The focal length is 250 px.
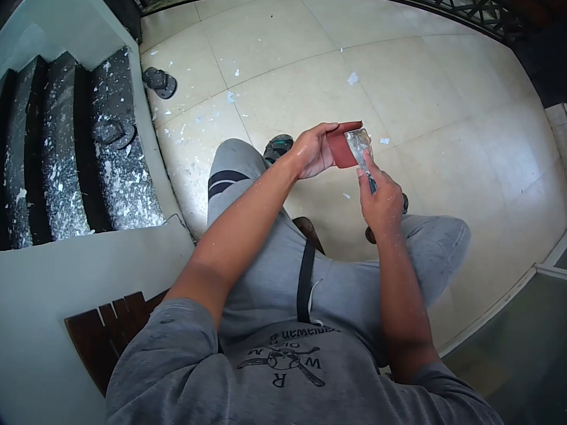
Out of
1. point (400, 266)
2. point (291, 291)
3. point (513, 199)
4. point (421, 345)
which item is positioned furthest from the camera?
point (513, 199)

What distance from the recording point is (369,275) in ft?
1.568

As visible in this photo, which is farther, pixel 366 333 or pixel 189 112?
pixel 189 112

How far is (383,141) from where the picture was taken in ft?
3.419

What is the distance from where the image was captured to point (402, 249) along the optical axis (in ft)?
1.384

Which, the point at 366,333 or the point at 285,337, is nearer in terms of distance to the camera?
the point at 285,337

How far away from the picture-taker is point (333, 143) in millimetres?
488

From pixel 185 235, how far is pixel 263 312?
2.322 ft

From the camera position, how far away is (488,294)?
0.997m

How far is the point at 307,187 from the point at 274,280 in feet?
2.201

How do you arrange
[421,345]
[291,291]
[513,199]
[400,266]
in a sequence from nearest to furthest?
[421,345] < [400,266] < [291,291] < [513,199]

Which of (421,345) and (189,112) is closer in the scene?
(421,345)

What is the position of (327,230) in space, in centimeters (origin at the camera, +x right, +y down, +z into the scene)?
(18.6, 7.5, 102.1)

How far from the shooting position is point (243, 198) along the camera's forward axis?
44.0cm

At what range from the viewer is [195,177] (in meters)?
1.079

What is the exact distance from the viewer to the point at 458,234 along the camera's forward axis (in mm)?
446

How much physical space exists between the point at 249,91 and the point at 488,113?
4.783 ft

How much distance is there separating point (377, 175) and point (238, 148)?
29.1 cm

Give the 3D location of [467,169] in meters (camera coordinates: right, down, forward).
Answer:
(1.001, -0.250, 1.053)

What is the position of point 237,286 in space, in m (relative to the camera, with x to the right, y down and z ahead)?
(-0.095, 0.146, 0.465)

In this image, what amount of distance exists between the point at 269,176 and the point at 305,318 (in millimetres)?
282

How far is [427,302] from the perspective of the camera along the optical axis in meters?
0.444

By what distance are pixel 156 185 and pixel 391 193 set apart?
0.887 m
